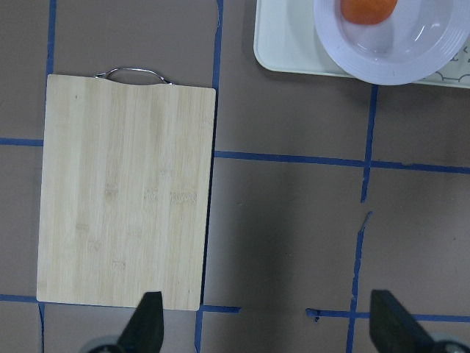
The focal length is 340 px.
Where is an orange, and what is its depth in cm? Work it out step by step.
Position in the image: (358, 11)
Endpoints: (341, 12), (392, 12)
Size in pixels = 392 − 341 = 51 px
Actual size ≈ 6.6 cm
Distance from the camera = focal length × actual size / size in pixels = 340 × 6.6 / 51 = 44.0 cm
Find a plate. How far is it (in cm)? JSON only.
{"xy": [399, 51], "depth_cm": 51.2}
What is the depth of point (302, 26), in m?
0.501
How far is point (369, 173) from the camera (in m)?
0.523
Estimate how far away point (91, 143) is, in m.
0.485
